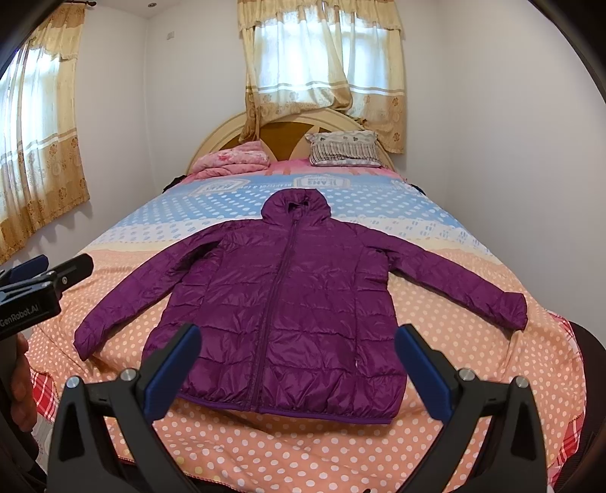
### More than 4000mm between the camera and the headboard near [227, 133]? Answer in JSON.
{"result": false}

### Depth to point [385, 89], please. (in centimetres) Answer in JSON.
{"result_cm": 149.6}

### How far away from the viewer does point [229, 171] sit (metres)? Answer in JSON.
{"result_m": 1.492}

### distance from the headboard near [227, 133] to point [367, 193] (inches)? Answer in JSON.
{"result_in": 58.1}

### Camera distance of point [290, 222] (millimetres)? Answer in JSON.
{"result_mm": 678}

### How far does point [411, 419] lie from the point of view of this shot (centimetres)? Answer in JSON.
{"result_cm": 22.5}

